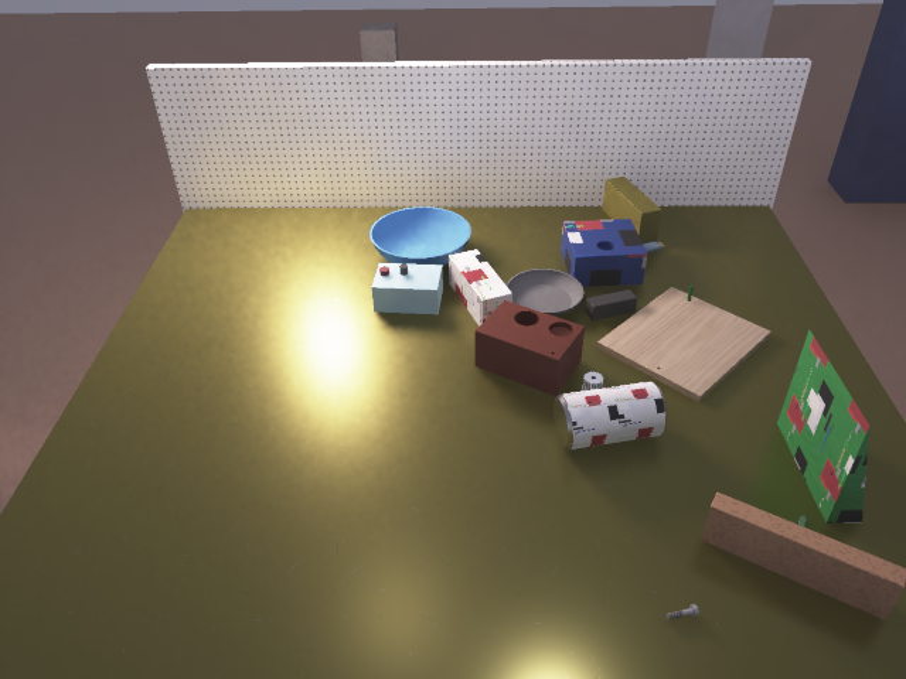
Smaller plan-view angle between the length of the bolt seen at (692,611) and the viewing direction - 77°
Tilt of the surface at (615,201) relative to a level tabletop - 89°
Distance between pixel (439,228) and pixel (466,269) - 7.1 inches
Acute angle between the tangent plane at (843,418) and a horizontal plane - 90°
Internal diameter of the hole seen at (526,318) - 1.3 inches
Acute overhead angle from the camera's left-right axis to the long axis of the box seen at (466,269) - 69°
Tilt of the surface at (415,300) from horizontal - 90°
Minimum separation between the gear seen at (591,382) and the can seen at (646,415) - 1.4 inches
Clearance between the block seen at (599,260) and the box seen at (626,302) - 1.9 inches
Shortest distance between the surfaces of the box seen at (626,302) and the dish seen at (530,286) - 0.3 inches
